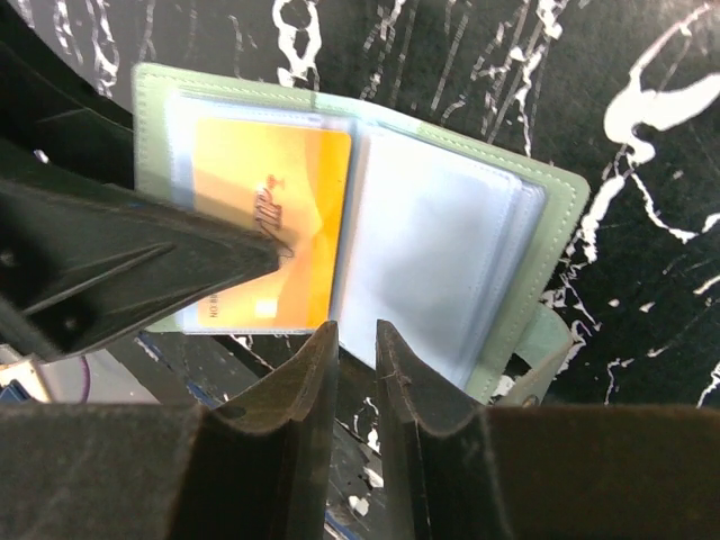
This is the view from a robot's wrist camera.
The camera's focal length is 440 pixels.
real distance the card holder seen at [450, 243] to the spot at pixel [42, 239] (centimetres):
13.0
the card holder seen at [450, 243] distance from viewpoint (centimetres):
15.3
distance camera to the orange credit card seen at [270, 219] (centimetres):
16.3
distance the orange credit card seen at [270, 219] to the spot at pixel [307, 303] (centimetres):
4.0
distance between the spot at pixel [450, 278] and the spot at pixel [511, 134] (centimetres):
5.2
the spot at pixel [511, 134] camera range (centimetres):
13.4
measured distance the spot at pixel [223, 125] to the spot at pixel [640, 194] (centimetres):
12.6
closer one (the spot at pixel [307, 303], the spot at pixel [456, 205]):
spot at pixel [456, 205]
